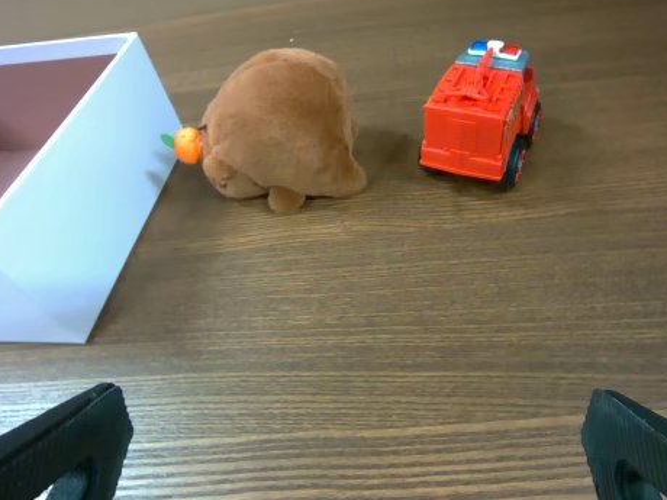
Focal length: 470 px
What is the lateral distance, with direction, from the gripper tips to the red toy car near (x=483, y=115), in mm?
67 to the right

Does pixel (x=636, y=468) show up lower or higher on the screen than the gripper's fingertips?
Lower

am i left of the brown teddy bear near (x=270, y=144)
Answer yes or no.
No

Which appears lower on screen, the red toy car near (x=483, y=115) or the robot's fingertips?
The robot's fingertips

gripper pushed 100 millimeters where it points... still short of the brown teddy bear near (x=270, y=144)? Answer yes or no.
Yes

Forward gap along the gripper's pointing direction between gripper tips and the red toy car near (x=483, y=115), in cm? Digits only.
18.5

